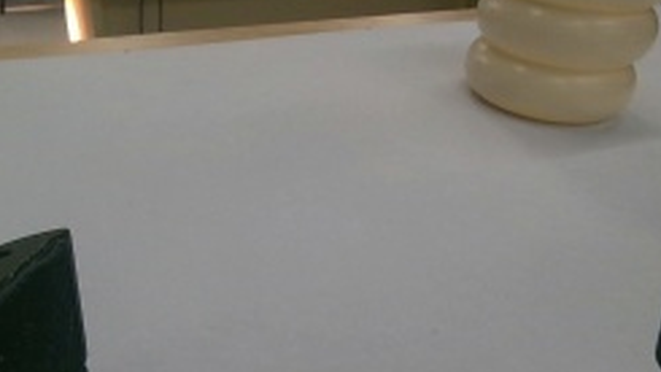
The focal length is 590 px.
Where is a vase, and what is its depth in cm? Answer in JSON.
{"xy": [573, 17], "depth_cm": 31.5}
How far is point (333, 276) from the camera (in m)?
0.222
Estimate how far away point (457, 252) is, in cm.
24.0
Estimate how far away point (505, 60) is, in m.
0.345
